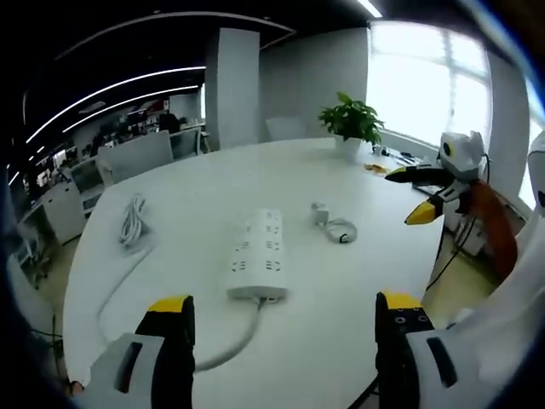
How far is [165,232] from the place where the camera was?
1.193 ft

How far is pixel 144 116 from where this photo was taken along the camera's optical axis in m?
3.153

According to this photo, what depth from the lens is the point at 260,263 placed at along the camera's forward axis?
0.860ft

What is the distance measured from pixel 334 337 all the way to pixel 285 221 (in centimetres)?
27.0

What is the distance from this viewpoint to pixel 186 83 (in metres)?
3.641

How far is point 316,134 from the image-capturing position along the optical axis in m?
2.621

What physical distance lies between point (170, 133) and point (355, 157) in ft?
5.022

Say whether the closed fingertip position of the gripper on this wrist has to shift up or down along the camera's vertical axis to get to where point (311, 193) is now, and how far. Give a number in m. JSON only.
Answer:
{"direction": "up", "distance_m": 0.107}

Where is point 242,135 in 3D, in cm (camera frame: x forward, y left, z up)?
(252.9, 57.6, 116.7)

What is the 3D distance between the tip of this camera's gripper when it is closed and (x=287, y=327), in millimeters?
128

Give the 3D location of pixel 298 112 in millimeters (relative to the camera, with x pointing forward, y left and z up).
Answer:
(2684, -305, 1669)

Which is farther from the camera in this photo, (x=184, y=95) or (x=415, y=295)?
(x=184, y=95)

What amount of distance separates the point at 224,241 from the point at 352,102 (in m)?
0.906

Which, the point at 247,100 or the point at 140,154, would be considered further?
the point at 247,100

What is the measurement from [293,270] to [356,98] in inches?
98.22

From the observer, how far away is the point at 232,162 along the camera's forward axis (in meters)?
0.821

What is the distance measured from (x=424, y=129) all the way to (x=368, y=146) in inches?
40.83

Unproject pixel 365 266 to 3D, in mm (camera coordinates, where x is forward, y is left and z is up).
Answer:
(290, -154, -96)

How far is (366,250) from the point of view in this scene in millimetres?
326

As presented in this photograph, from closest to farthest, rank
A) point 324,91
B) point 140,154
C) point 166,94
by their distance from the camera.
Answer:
point 140,154, point 324,91, point 166,94

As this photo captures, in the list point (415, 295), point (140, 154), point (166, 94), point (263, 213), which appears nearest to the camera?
point (415, 295)

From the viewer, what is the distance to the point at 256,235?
0.320 m

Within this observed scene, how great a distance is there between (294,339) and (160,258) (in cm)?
28.5

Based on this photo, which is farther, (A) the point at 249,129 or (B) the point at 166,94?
(B) the point at 166,94

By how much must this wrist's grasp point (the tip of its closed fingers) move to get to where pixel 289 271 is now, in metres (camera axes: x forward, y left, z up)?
(0.164, -0.019, -0.046)

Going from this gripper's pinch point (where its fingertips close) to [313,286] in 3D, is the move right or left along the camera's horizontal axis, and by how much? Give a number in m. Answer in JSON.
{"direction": "right", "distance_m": 0.054}

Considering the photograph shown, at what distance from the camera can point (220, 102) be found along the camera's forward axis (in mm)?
2096
